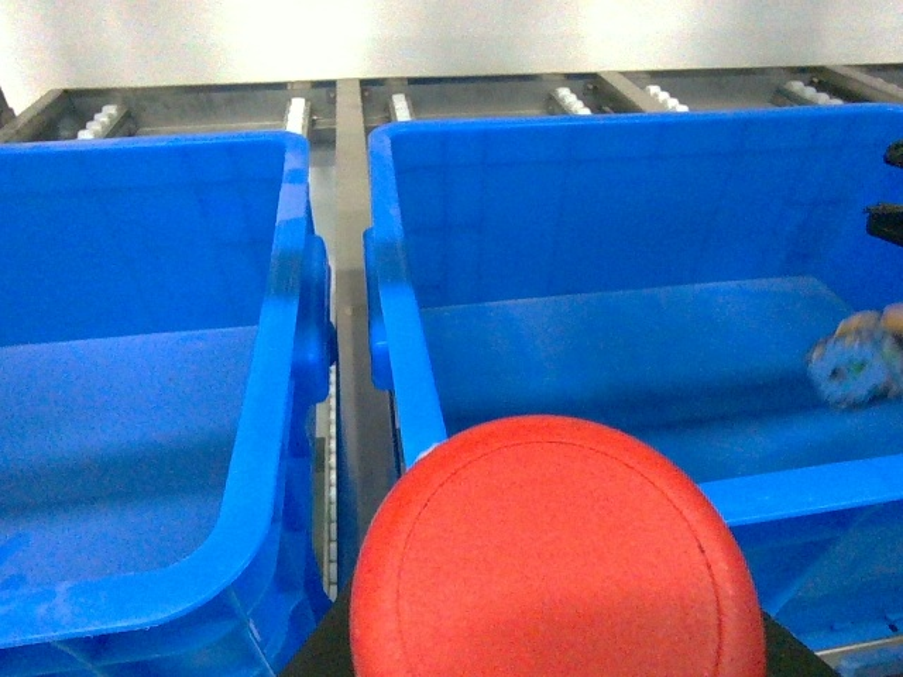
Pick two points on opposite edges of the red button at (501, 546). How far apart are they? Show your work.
Real span ≈ 4.8 cm
Opposite edges: (363, 546), (738, 546)
Span in the image = 738 - 363 = 375 px
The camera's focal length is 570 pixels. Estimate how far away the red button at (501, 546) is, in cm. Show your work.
Depth = focal length · real span / span in the image = 570 · 4.8 / 375 = 7.3 cm
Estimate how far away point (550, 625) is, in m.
0.06
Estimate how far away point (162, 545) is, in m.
0.33
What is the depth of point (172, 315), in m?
0.45
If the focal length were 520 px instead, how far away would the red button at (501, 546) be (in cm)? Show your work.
Depth = focal length · real span / span in the image = 520 · 4.8 / 375 = 6.7 cm
